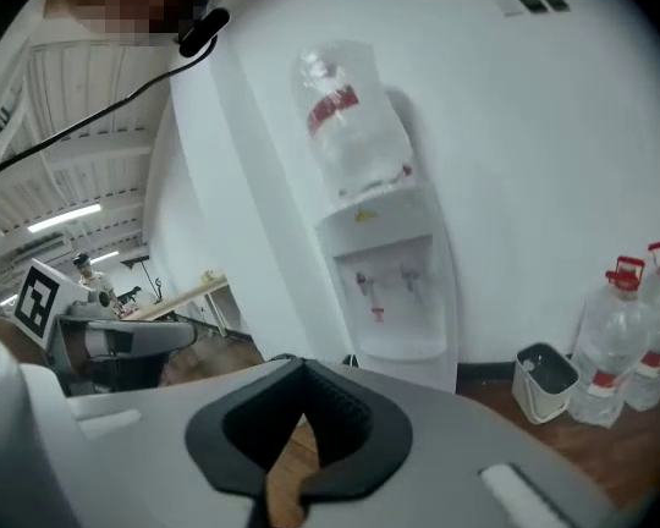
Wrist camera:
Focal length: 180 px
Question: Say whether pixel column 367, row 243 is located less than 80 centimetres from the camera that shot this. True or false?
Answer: true

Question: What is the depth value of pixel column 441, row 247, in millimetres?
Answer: That's 352 millimetres.

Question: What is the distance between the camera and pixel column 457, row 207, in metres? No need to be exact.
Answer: Looks like 0.54 metres.

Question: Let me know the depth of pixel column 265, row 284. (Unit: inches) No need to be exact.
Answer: That's 31 inches.

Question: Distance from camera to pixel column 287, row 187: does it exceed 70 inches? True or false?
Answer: false

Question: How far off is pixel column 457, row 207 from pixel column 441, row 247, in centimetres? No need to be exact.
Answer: Close to 31 centimetres.

